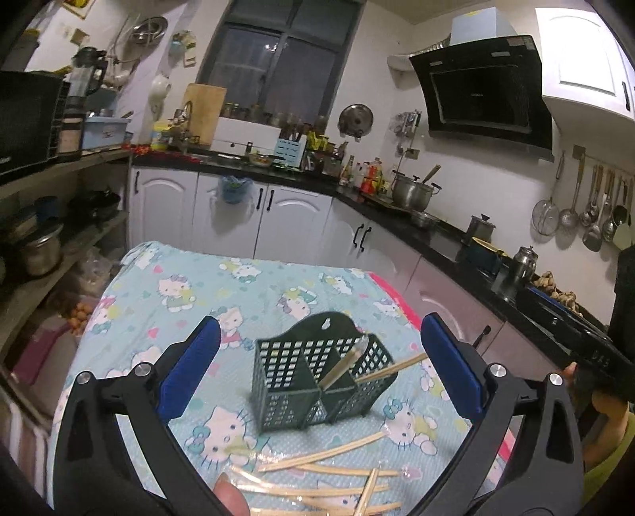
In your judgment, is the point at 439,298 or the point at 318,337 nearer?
the point at 318,337

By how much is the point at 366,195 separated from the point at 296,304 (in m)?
0.89

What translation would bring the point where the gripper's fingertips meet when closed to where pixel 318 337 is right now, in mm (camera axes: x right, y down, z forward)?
(2, 75, 174)

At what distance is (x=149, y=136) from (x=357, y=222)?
1582 mm

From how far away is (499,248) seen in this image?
970mm

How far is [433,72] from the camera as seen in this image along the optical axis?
1.04 meters

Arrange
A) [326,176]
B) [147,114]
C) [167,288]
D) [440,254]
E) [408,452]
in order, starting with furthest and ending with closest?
1. [326,176]
2. [147,114]
3. [440,254]
4. [167,288]
5. [408,452]

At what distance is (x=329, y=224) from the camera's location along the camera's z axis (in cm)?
151.5

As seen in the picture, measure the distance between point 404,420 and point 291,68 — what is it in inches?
89.48

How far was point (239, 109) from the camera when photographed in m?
1.59

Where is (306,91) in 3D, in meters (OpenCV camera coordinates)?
(-0.088, -1.360, 1.734)

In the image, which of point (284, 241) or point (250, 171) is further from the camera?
point (284, 241)

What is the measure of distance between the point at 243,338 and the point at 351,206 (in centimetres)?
101.4

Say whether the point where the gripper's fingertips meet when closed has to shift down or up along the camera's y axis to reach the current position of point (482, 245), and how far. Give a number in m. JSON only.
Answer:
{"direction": "up", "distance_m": 0.061}

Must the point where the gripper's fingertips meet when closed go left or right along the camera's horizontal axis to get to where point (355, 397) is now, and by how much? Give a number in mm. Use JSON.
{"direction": "right", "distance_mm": 51}

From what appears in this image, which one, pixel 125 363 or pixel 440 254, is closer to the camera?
pixel 125 363

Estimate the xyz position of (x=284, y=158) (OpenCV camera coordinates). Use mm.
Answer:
(-254, -733, 1794)

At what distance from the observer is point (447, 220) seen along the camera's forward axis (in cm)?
132.0

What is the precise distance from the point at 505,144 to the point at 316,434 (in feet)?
4.80

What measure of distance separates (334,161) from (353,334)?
5.687 ft

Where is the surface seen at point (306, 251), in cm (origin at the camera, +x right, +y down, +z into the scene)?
(-6.6, -1.3, 161.0)

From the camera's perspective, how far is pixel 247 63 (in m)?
1.53

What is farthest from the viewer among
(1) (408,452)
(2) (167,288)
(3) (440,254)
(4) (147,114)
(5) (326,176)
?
(5) (326,176)

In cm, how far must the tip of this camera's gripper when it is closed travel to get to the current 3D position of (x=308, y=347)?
19.7

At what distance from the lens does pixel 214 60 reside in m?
1.42

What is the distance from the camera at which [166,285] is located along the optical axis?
0.47 metres

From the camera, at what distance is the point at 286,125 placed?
1.75 m
